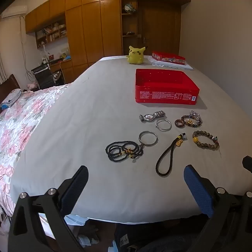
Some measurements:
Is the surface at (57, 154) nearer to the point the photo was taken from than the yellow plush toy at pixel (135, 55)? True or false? True.
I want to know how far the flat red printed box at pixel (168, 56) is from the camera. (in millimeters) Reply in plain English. The flat red printed box at pixel (168, 56) lies at roughly 827 millimeters from the camera.
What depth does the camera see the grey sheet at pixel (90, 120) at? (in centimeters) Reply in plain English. The distance between the lens and the grey sheet at pixel (90, 120) is 38.3 centimeters.
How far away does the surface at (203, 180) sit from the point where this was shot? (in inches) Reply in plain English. The z-distance from the camera to the surface at (203, 180) is 2.9 inches.
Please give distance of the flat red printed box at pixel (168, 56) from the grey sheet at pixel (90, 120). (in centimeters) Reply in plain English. The flat red printed box at pixel (168, 56) and the grey sheet at pixel (90, 120) are 85.1 centimeters apart.
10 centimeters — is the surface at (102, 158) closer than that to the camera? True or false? False.
